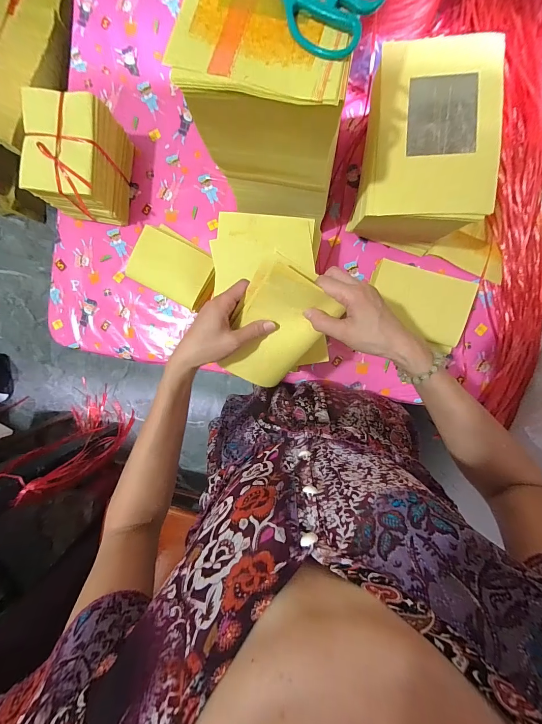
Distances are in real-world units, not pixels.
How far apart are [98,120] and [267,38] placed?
1.208 ft

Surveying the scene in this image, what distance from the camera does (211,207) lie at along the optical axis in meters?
0.625

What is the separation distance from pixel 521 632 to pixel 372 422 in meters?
0.306

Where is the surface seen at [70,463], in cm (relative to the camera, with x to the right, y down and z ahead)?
(-71.0, 35.7, 108.2)

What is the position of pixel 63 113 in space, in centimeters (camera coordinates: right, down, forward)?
(-33.0, -39.5, 48.7)

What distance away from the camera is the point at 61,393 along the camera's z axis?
144.3 cm

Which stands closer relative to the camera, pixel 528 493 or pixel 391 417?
pixel 528 493

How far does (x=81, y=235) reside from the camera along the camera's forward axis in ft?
2.098

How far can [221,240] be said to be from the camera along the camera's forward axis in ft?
1.654

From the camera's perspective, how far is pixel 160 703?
159 mm

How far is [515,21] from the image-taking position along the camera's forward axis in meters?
0.528

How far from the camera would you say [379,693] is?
0.133 m

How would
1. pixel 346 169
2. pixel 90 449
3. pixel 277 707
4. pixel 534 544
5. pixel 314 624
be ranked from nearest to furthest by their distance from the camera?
pixel 277 707, pixel 314 624, pixel 534 544, pixel 346 169, pixel 90 449

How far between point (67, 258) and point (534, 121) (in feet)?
2.999

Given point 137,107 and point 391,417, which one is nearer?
point 391,417

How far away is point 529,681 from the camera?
14.7 cm

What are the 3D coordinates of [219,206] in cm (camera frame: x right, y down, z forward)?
(-10.4, -31.7, 62.3)

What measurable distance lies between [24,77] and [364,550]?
1254mm

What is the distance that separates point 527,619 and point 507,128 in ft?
2.407

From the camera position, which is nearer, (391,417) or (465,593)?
(465,593)

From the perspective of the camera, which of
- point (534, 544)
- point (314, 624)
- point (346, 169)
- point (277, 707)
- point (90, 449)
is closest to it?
point (277, 707)

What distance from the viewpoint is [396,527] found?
0.215 meters

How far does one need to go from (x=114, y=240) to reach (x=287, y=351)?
1.561 ft
